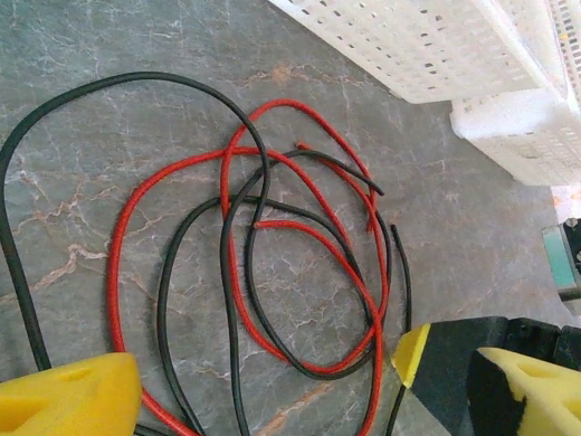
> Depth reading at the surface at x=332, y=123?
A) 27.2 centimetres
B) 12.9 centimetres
A
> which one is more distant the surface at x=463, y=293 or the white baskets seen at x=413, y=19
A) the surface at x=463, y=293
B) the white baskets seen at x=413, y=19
A
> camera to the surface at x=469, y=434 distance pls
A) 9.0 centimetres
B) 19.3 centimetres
B
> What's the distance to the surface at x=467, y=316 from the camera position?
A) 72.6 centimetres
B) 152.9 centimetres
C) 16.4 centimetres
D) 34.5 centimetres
D
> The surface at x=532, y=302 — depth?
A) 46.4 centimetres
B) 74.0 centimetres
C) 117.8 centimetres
A
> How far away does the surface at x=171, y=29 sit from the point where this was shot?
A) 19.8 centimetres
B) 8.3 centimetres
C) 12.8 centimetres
A
